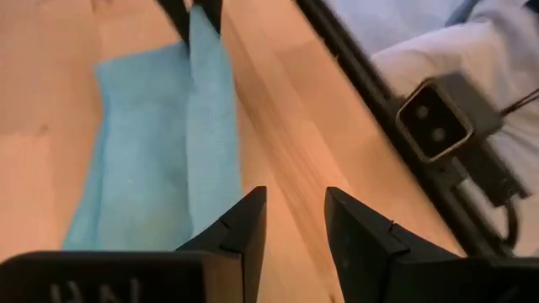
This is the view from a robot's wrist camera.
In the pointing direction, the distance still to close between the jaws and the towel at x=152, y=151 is 0.092 m.
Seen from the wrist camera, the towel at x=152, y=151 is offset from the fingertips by 0.099 m left.
